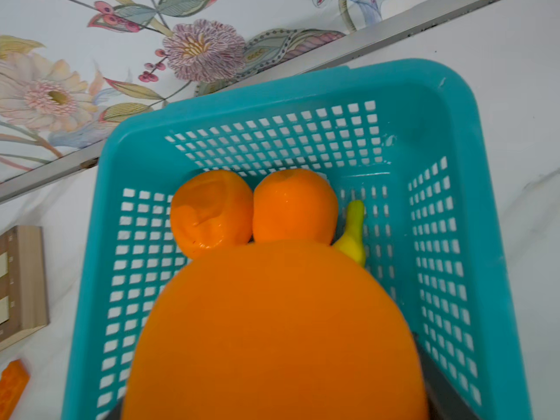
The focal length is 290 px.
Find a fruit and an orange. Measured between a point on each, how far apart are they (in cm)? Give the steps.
Fruit: pixel (296, 204), depth ≈ 22.6 cm
Orange: pixel (213, 200), depth ≈ 24.5 cm
Offset in the image plane ≈ 7.0 cm
Depth offset = 24.5 - 22.6 = 1.9 cm
Straight-line distance = √(offset in the image plane² + depth offset²) = √(7.0² + 1.9²) = 7.3 cm
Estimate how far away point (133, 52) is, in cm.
30.7
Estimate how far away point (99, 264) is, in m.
0.217
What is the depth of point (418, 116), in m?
0.185
